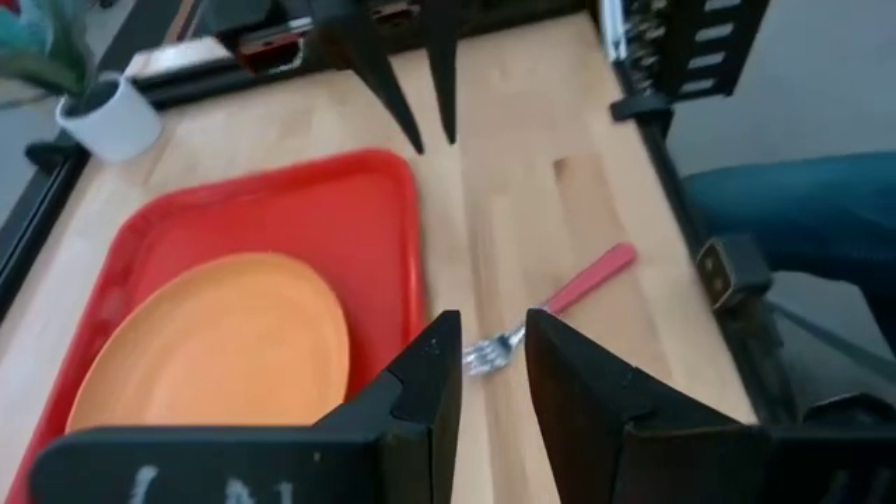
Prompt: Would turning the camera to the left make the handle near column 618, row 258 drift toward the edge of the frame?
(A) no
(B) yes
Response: (B)

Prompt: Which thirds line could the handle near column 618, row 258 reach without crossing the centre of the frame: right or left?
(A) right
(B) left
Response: (A)

